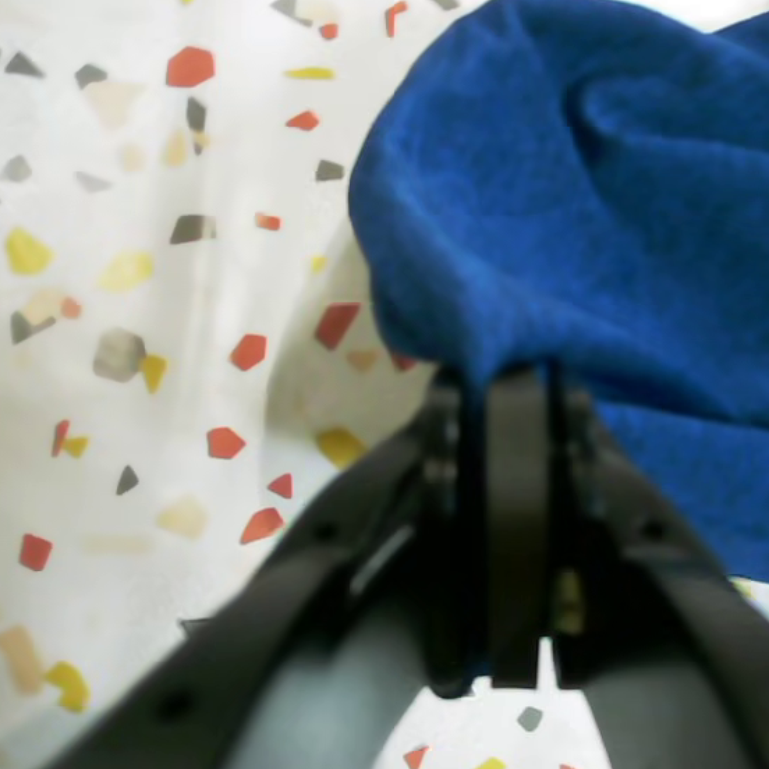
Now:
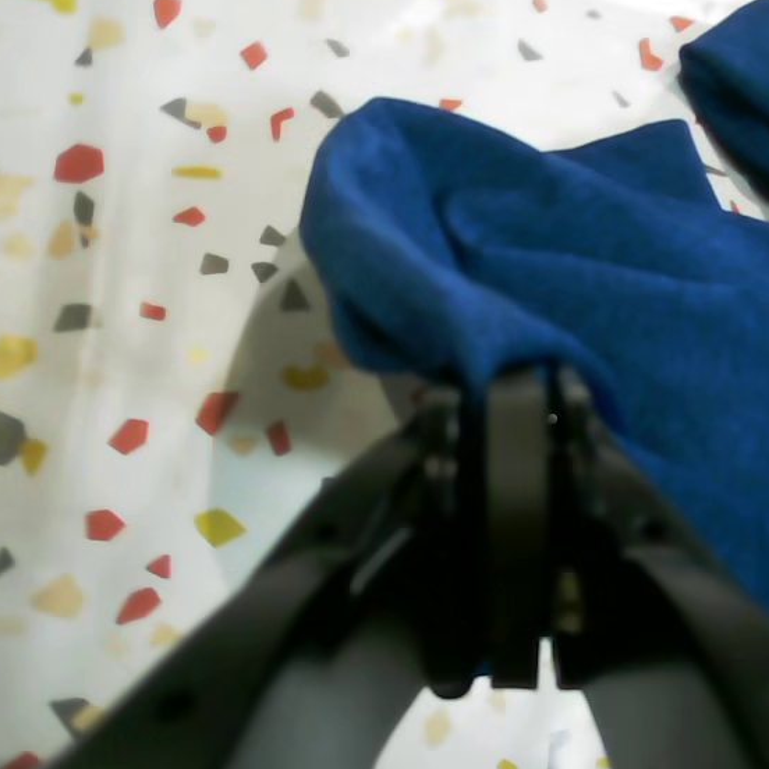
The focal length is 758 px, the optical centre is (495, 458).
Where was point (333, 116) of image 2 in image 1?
[449, 10]
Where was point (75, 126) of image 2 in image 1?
[185, 27]
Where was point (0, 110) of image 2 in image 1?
[110, 13]
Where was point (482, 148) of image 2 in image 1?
[621, 30]
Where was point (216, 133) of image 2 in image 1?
[328, 30]
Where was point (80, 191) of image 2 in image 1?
[191, 97]
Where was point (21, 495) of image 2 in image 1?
[143, 412]
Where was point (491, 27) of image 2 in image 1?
out of view
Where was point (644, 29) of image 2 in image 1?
out of view
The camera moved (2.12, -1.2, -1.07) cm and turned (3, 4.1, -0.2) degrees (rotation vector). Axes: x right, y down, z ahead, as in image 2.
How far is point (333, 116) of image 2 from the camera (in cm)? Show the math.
Same point in image 1: (449, 10)
Lens distortion: small
With the camera's turn undone = (449, 10) rotated by (-3, -4.1, 0.2) degrees = (398, 59)
Disparity in x = 398 − 333 = 65 px
Pixels from centre = 398 − 495 = -97 px
Depth = (focal length × move right − pixels from centre × move ahead) ÷ disparity = (758 × 2.12 − (-97) × (-1.07)) ÷ 65 = (1606.96 − 103.79) ÷ 65 = 1503.17 ÷ 65 = 23.1 cm
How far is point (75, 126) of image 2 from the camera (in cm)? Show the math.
Same point in image 1: (185, 27)
Lens distortion: small
With the camera's turn undone = (185, 27) rotated by (-3, -4.1, 0.2) degrees = (131, 64)
Disparity in y = 64 − 126 = -62 px
Pixels from centre = 64 − 458 = -394 px
Depth = (focal length × move down − pixels from centre × move ahead) ÷ disparity = (758 × (-1.2) − (-394) × (-1.07)) ÷ (-62) = (-909.6 − 421.58) ÷ (-62) = -1331.18 ÷ (-62) = 21.5 cm
